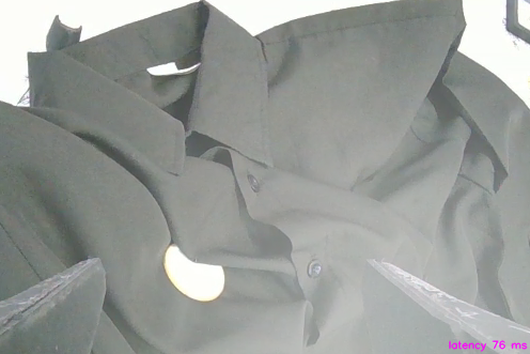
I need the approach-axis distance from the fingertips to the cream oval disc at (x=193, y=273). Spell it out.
seven centimetres
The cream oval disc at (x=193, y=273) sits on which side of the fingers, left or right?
left
